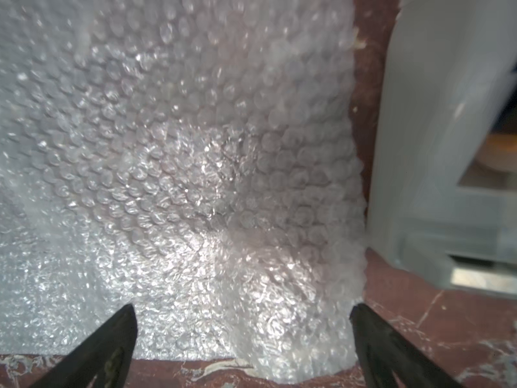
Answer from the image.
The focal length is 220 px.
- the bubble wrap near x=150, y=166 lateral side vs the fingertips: Left.
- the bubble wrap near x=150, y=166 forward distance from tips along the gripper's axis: 67 millimeters.
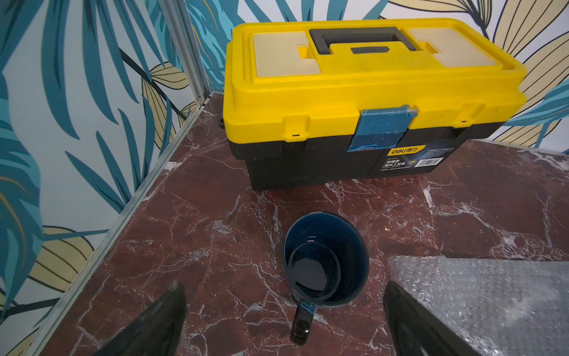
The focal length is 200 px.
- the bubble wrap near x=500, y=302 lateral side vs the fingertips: Right.
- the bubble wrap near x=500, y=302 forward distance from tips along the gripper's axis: 101 millimeters.
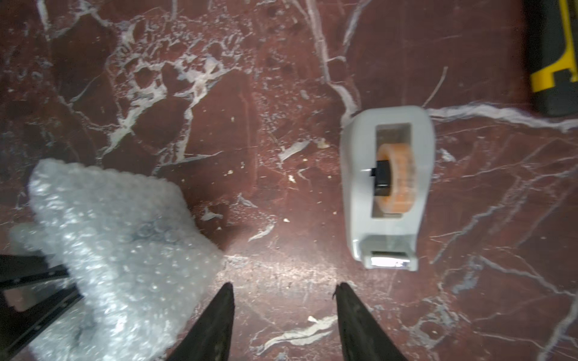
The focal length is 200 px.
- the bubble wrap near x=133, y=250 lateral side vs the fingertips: Left.
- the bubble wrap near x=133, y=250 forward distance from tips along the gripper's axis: 36 millimeters.
